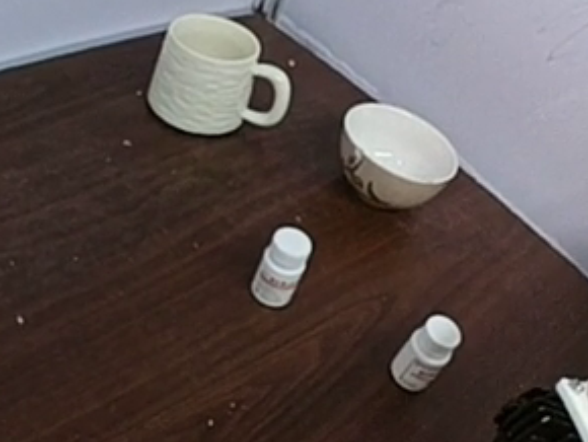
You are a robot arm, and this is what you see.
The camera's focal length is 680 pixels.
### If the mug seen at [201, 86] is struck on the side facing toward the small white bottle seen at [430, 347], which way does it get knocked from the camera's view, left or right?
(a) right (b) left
b

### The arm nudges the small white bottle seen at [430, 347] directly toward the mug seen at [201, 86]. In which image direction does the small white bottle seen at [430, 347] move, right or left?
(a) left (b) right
a

